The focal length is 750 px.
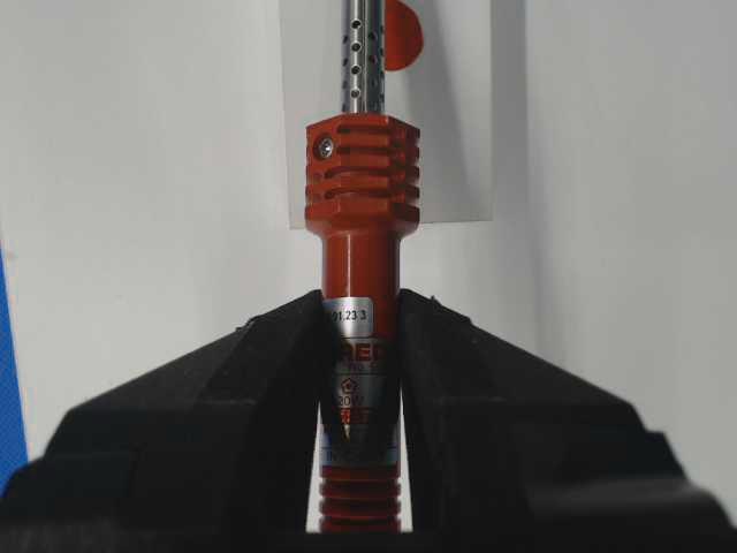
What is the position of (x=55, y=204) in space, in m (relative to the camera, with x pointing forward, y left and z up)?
(0.215, 0.089, 0.024)

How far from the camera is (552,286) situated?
0.722ft

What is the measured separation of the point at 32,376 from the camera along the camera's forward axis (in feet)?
0.724

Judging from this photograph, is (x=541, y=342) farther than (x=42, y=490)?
Yes

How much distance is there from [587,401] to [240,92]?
0.518 feet

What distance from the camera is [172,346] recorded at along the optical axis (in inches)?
8.67

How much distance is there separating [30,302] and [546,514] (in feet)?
0.622

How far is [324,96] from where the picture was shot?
19.7 cm

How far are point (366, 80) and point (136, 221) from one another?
93 millimetres

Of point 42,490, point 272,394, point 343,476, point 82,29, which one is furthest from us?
point 82,29

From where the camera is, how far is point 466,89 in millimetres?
198

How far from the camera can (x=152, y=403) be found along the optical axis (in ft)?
0.277

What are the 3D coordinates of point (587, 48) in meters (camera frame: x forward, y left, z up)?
(0.213, -0.064, 0.068)

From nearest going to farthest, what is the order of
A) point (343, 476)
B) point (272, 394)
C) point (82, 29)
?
point (272, 394) → point (343, 476) → point (82, 29)

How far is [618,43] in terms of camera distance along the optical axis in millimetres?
213

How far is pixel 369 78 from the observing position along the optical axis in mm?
156

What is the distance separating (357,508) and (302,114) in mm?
104

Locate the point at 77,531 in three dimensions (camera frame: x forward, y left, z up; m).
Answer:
(0.065, 0.025, -0.021)

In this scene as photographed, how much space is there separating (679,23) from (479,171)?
0.075 m

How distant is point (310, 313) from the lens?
5.33 inches

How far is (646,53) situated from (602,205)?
1.76 inches

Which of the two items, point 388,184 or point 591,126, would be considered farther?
point 591,126

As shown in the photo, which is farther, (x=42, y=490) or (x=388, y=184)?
(x=388, y=184)
